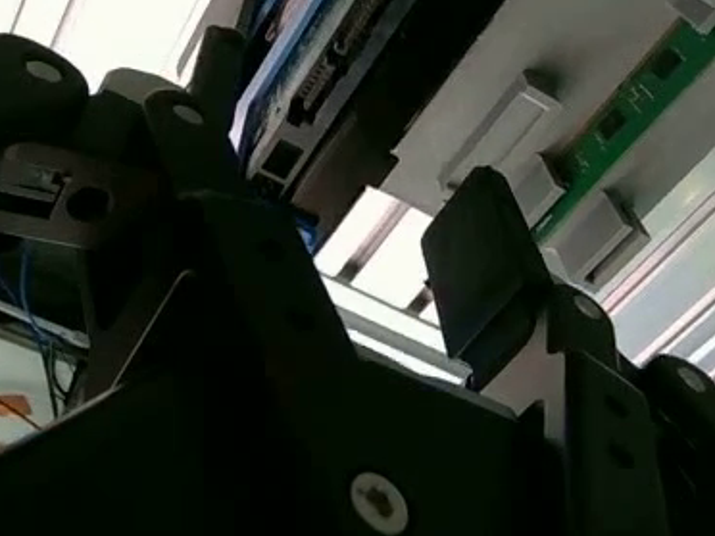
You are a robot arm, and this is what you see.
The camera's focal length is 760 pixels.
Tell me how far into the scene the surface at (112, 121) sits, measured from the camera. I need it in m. 0.107 metres
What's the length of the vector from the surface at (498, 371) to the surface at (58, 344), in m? 1.217 metres
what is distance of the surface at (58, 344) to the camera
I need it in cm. 122.7 centimetres
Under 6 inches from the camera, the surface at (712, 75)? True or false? False
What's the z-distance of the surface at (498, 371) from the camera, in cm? 12.8 centimetres
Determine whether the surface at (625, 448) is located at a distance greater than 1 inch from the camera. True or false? True
